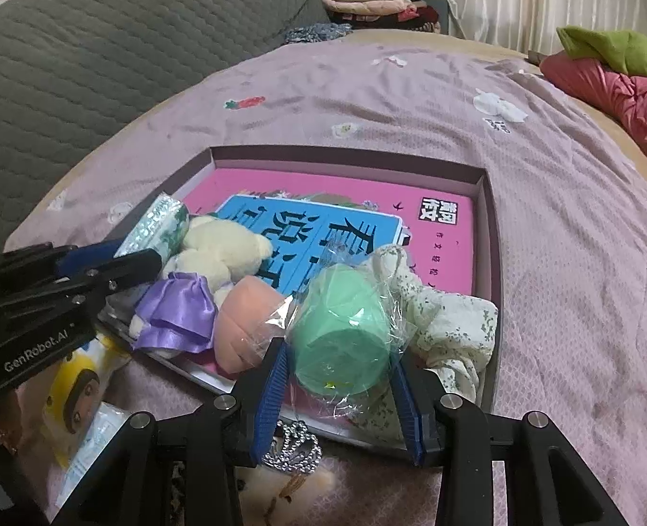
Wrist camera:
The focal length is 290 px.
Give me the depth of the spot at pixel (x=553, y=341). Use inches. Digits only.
5.3
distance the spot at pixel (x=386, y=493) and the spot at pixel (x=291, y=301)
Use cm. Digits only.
10.6
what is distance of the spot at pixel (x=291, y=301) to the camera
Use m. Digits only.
0.147
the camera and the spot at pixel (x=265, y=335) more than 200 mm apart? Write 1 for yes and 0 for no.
0
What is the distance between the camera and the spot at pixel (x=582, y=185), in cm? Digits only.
22.5
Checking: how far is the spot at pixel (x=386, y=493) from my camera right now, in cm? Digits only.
10.2
